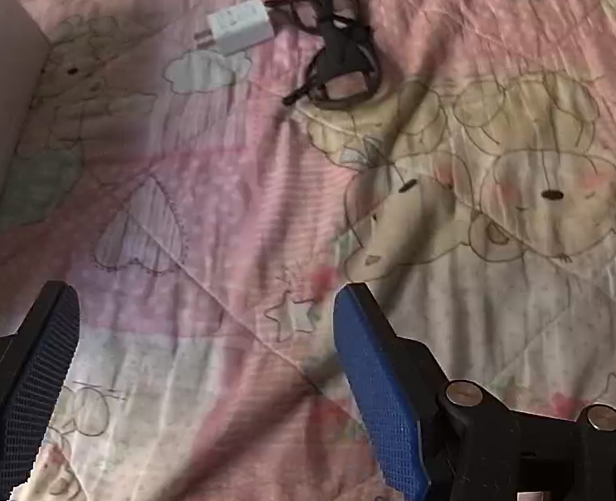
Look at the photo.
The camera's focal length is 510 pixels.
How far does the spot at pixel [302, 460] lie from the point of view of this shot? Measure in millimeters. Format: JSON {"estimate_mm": 230}
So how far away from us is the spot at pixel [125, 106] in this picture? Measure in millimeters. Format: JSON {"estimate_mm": 345}
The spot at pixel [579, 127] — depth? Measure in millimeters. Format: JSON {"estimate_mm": 278}
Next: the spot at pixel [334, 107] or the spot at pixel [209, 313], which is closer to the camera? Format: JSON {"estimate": "spot at pixel [209, 313]"}
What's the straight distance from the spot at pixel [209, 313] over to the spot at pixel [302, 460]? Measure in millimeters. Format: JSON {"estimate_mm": 93}
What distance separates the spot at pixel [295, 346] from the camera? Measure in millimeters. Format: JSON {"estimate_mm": 255}
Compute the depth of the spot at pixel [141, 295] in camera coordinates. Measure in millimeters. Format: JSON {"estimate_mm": 280}
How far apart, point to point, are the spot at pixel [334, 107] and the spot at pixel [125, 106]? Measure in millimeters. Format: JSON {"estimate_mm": 154}
